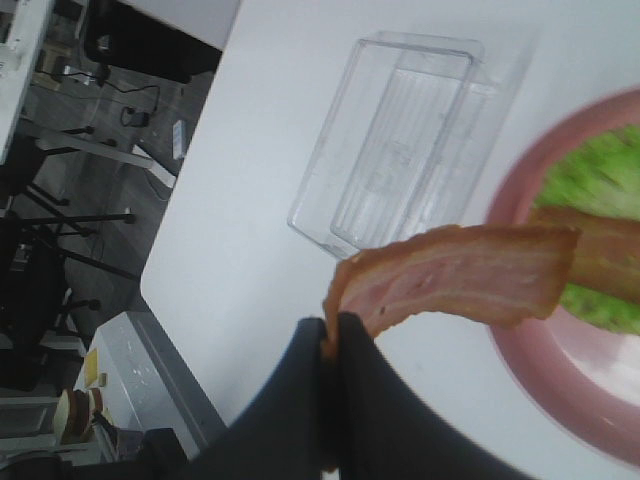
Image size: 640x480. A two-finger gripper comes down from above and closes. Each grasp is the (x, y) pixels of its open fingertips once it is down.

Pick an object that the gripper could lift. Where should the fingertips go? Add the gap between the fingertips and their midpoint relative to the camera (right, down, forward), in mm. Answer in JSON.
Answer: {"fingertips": [[388, 74], [419, 29]], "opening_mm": 45, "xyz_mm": [74, -150, 444]}

